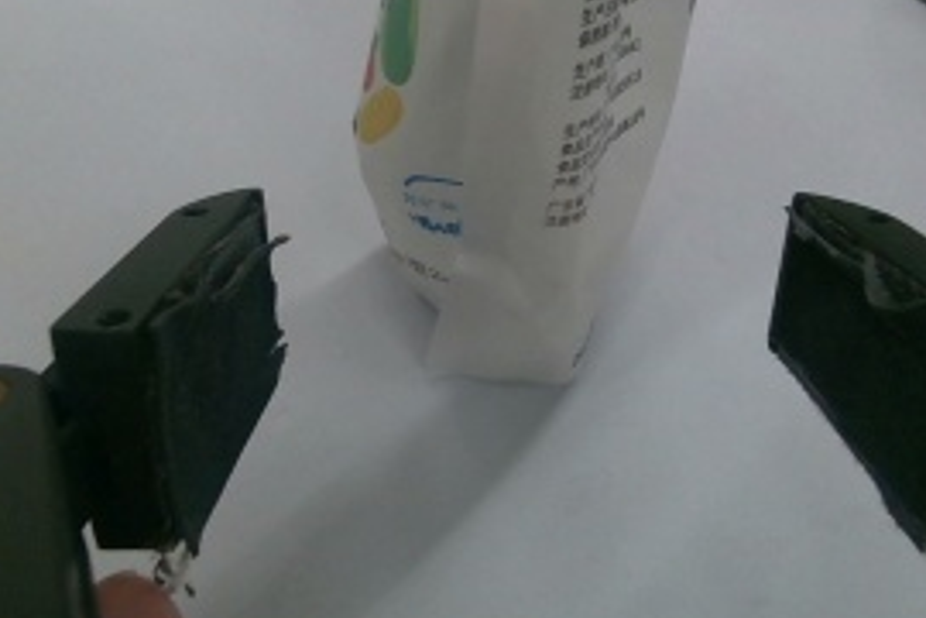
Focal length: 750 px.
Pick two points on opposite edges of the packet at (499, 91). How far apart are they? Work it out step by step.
True size ≈ 5.2 cm
Endpoints: (370, 63), (665, 127)
Apparent size = √((665 − 370)² + (127 − 63)²) = 302 px
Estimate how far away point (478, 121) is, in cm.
10.6
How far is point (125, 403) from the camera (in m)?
0.072
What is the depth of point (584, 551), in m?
0.138
